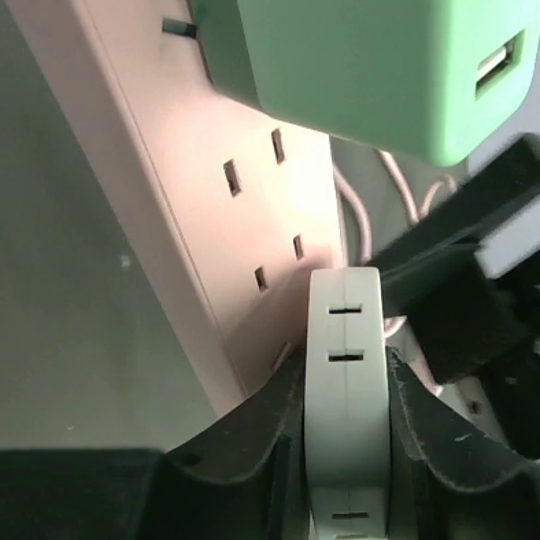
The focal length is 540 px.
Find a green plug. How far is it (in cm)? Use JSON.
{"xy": [406, 56], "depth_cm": 7.1}
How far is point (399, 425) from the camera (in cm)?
9.6
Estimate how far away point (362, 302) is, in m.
0.12
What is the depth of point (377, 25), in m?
0.07
